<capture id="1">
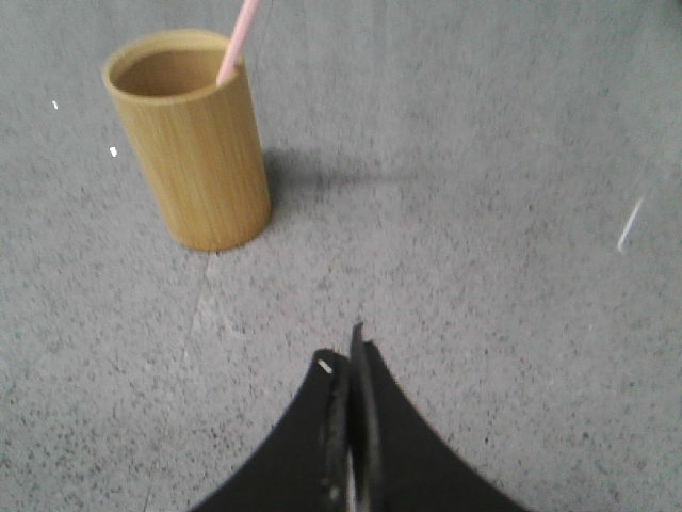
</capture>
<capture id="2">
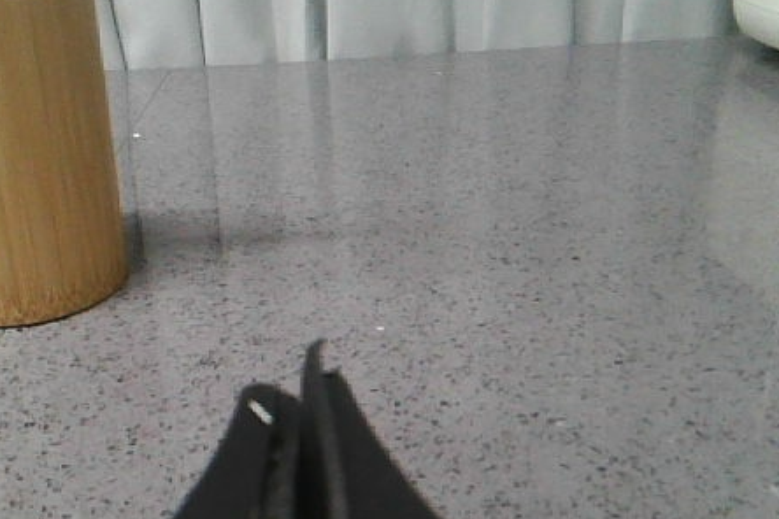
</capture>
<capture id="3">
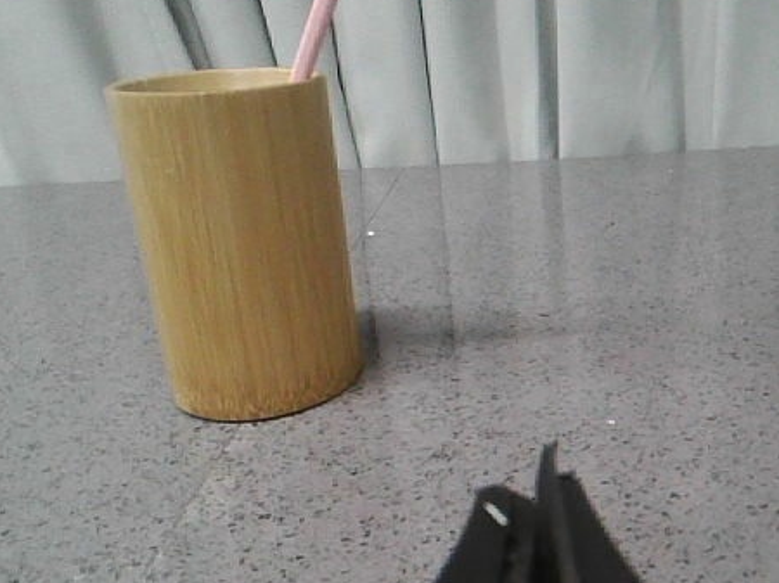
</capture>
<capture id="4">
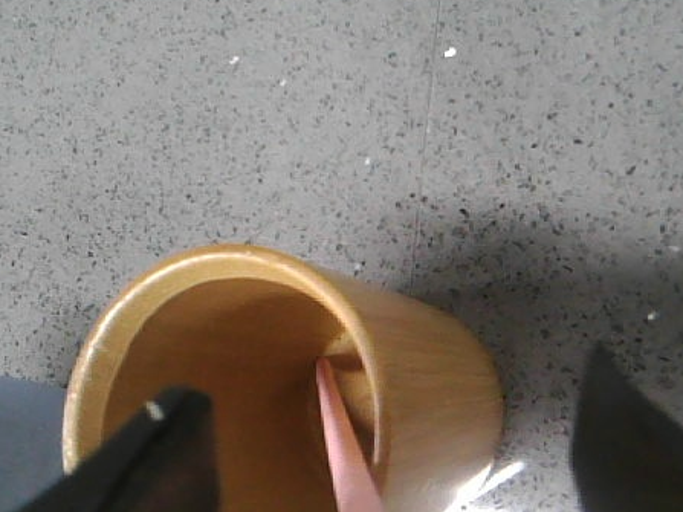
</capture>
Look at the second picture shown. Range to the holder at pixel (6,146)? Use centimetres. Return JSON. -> {"answer_cm": 31.9}
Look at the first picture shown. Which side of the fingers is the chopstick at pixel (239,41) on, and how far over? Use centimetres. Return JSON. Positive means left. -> {"left_cm": 5.8}
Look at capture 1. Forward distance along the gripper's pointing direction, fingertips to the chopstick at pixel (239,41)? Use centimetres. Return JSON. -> {"answer_cm": 21.1}
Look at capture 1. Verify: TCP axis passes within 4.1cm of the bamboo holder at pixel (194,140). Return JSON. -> {"answer": false}
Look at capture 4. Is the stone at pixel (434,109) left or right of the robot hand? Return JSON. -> {"answer": "right"}
